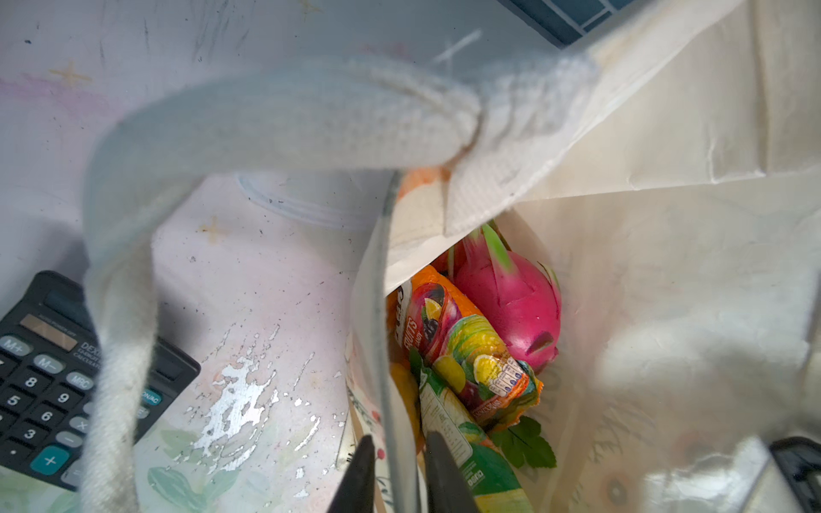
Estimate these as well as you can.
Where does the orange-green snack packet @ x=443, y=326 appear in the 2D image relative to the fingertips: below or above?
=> In the 2D image, the orange-green snack packet @ x=443, y=326 is above the fingertips.
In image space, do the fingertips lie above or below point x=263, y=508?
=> The fingertips appear above point x=263, y=508 in the camera image.
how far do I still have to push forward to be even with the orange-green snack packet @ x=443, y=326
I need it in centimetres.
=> I'd say 9.8 centimetres.
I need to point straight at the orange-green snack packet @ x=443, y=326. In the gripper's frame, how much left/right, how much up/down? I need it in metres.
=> Move 0.031 metres right and 0.026 metres down.
